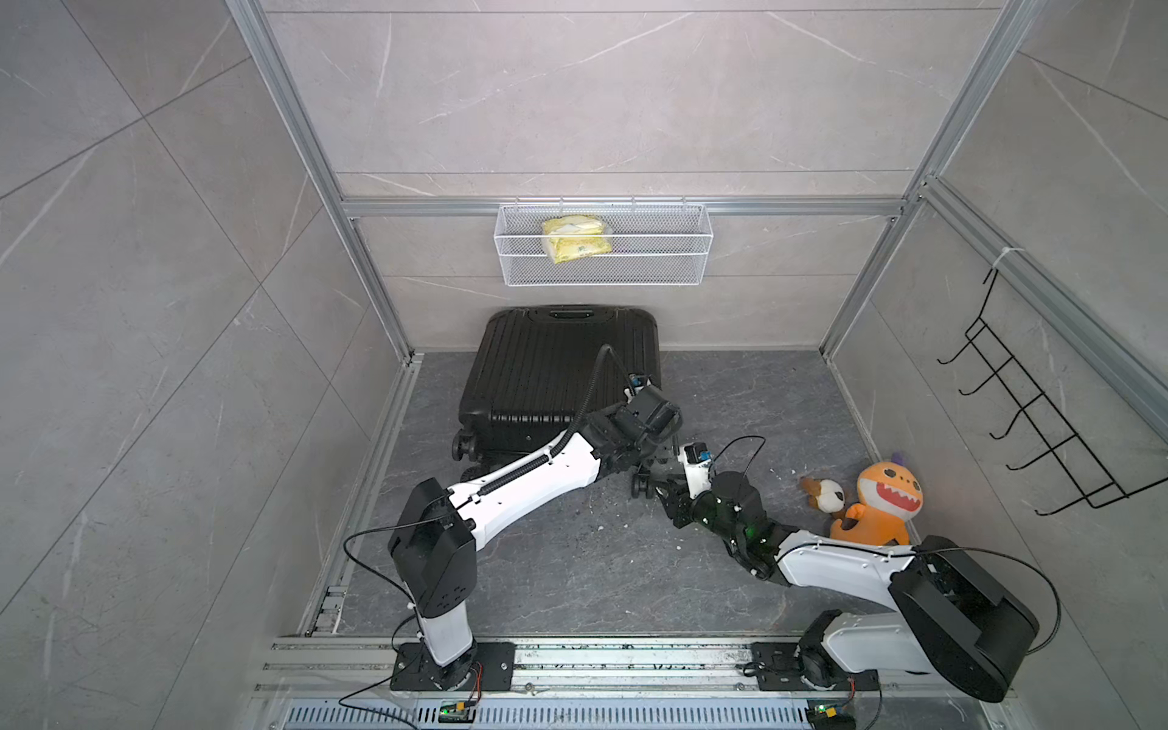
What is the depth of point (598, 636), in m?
0.799
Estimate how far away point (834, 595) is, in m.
0.832
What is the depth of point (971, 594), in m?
0.475
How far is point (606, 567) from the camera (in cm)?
86.3
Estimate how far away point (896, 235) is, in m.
0.969
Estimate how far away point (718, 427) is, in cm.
107.7
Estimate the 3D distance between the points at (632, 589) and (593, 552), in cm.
10.1
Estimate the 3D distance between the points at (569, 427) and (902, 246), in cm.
91.2
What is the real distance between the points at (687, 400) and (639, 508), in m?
0.326
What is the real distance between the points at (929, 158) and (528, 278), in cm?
82.6
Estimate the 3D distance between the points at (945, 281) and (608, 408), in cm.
74.9
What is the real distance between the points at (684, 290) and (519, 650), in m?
0.855
